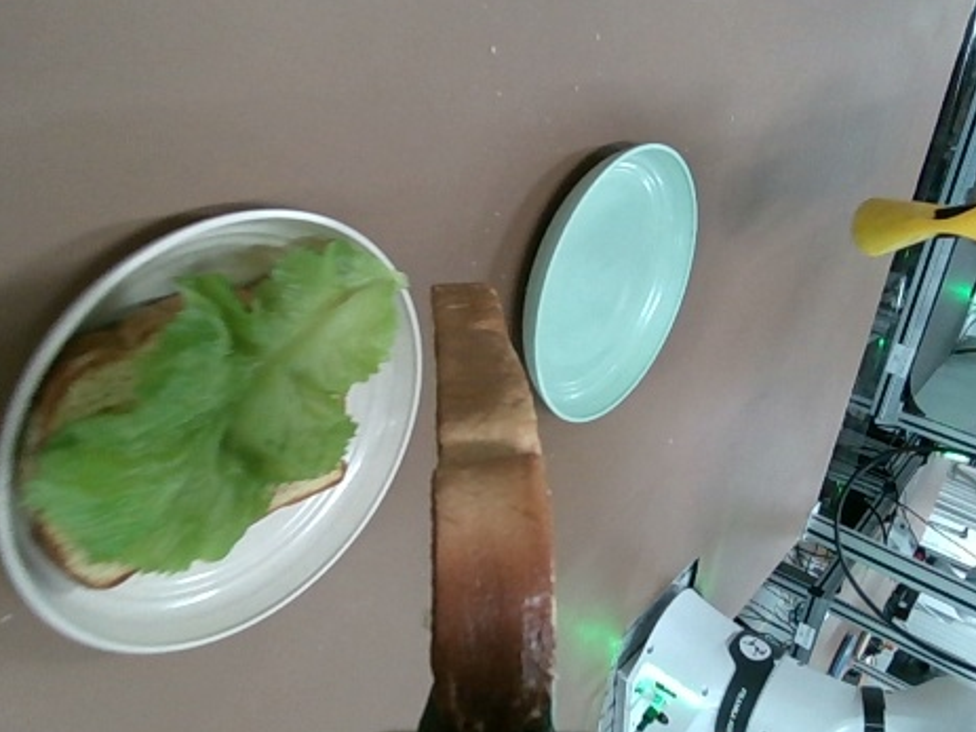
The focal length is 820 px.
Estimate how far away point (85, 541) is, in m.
0.296
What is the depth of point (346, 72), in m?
0.352
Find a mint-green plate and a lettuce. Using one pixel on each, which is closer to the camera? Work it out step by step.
Mint-green plate: pixel (614, 254), depth ≈ 58.4 cm
Lettuce: pixel (154, 484), depth ≈ 30.7 cm
Comparison: 30.7 < 58.4
Answer: lettuce
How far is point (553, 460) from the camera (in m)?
0.638
